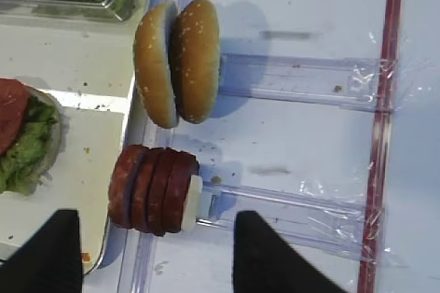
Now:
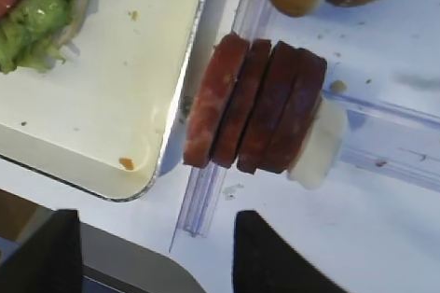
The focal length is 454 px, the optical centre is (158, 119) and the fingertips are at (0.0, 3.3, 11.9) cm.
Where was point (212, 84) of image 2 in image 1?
[121, 164]
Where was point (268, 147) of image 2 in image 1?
[163, 207]
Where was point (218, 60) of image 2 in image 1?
[125, 153]
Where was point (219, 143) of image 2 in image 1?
[132, 207]
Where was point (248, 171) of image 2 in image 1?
[157, 231]
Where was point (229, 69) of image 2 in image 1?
[131, 156]
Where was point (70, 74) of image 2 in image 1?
[46, 195]
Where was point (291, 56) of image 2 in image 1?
[172, 153]
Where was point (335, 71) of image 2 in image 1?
[213, 170]
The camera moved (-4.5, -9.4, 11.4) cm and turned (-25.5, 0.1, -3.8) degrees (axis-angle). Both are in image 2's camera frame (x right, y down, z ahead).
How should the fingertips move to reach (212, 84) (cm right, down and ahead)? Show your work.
In image 1: (121, 164)
Lens distortion: small
Without the rotation = (121, 164) rotated by (25.5, -0.1, 3.8) degrees = (122, -48)
Parallax in y = -48 - 84 = -132 px
Pixels from centre = -48 - 119 = -167 px
Depth = (focal length * move down - pixels from centre * move ahead) / parallax = (454 * (-9.4) - (-167) * 11.4) / (-132) = (-4267.6 - (-1903.8)) / (-132) = -2363.8 / (-132) = 17.9 cm
Right of the camera = (x - centre x) * depth / focal length = (212 - 158) * 17.9 / 454 = 2.1 cm
Down from the camera = (y - centre y) * depth / focal length = (84 - 119) * 17.9 / 454 = -1.4 cm
Offset = (right, down, depth) - fingertips = (2.1, -1.4, 17.9) - (0.0, 3.3, 11.9) = (2.1, -4.7, 6.0) cm
Is that point where the fingertips would close? no
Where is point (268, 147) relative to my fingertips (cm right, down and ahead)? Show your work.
In image 1: (163, 207)
Lens distortion: small
Without the rotation = (163, 207) rotated by (25.5, -0.1, 3.8) degrees = (163, 2)
Parallax in y = 2 - 147 = -145 px
Pixels from centre = 2 - 119 = -117 px
Depth = (focal length * move down - pixels from centre * move ahead) / parallax = (454 * (-9.4) - (-117) * 11.4) / (-145) = (-4267.6 - (-1333.8)) / (-145) = -2933.8 / (-145) = 20.2 cm
Right of the camera = (x - centre x) * depth / focal length = (268 - 158) * 20.2 / 454 = 4.9 cm
Down from the camera = (y - centre y) * depth / focal length = (147 - 119) * 20.2 / 454 = 1.2 cm
Offset = (right, down, depth) - fingertips = (4.9, 1.2, 20.2) - (0.0, 3.3, 11.9) = (4.9, -2.1, 8.3) cm
Is that point where the fingertips would close? no
